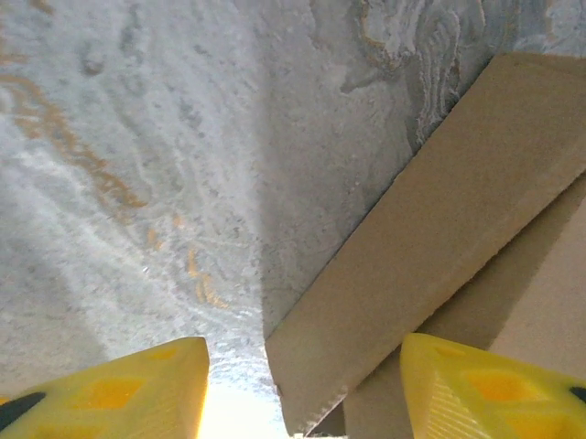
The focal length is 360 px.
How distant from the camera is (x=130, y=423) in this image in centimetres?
5.6

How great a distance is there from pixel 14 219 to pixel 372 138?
103 mm

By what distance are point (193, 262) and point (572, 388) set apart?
102mm

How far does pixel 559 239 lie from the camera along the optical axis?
3.32 inches

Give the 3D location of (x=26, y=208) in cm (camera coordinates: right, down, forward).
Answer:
(-7.0, -0.3, 9.2)

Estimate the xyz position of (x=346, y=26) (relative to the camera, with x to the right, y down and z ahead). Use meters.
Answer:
(0.013, -0.050, 0.092)

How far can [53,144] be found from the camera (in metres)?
0.086

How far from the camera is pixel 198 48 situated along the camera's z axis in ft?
0.275

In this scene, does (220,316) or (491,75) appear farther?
(220,316)

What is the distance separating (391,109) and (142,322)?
0.112 meters

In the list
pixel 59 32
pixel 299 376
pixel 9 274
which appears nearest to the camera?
pixel 59 32

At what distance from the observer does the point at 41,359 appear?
0.404 feet

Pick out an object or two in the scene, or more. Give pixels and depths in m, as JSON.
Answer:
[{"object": "cardboard", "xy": [439, 247], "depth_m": 0.100}]

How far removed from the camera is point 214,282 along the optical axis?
12.8 cm

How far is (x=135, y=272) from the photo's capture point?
11.5 centimetres

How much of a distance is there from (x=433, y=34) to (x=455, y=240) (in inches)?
2.30

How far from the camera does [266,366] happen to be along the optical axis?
0.557 ft

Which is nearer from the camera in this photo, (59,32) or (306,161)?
(59,32)
